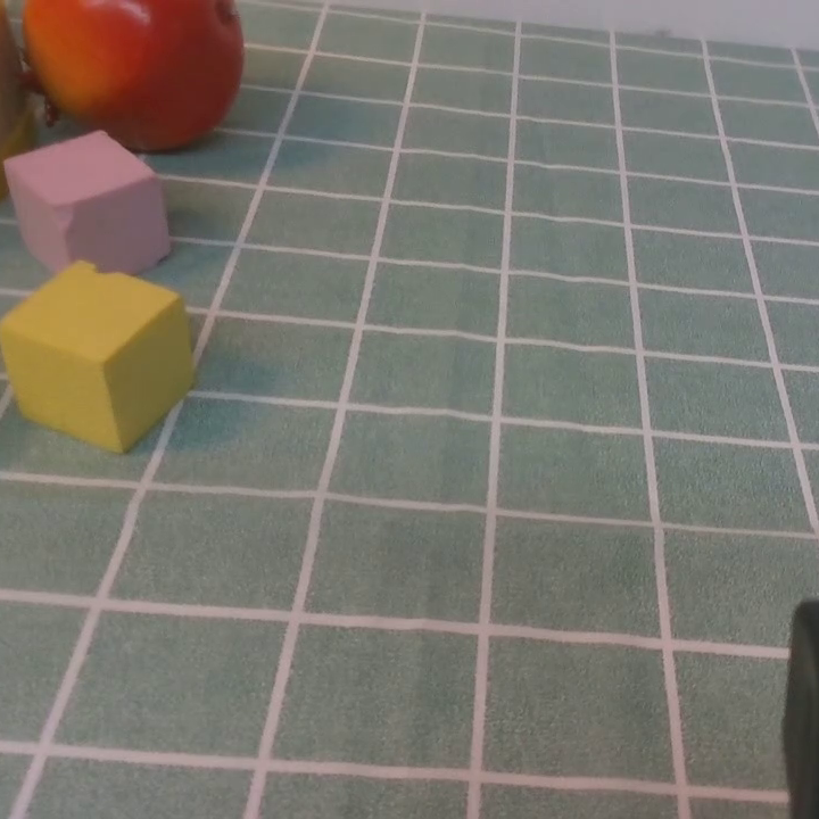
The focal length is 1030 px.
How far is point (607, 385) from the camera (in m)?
0.340
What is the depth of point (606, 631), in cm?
26.8
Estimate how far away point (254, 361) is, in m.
0.331
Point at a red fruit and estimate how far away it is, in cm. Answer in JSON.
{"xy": [137, 60], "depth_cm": 36.7}
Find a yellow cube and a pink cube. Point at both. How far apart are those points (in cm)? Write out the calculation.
Yellow cube: at (97, 333), depth: about 28.0 cm
Pink cube: at (87, 195), depth: about 32.6 cm
Offset in the image plane: about 5.3 cm
Depth offset = 32.6 - 28.0 = 4.6 cm
Straight-line distance = sqrt(offset in the image plane^2 + depth offset^2) = sqrt(5.3^2 + 4.6^2) = 7.0 cm
